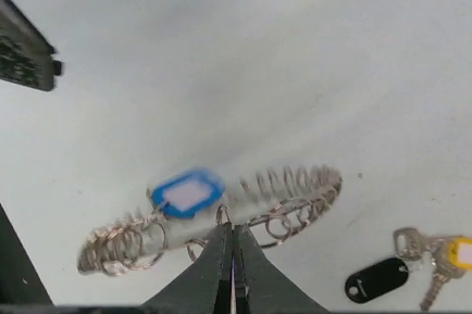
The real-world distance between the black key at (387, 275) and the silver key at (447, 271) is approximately 4.4 centimetres.
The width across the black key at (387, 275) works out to 2.2 centimetres.
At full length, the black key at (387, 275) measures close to 4.7 centimetres.
